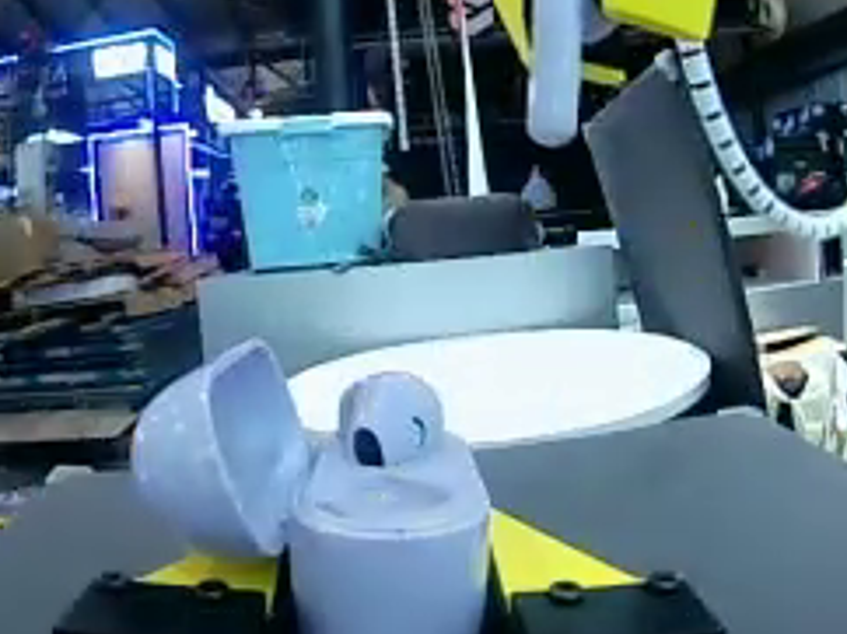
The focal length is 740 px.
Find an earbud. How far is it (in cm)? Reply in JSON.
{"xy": [390, 415], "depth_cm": 10.2}
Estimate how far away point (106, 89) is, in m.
5.560
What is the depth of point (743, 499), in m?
0.448
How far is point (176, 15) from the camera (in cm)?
632.6
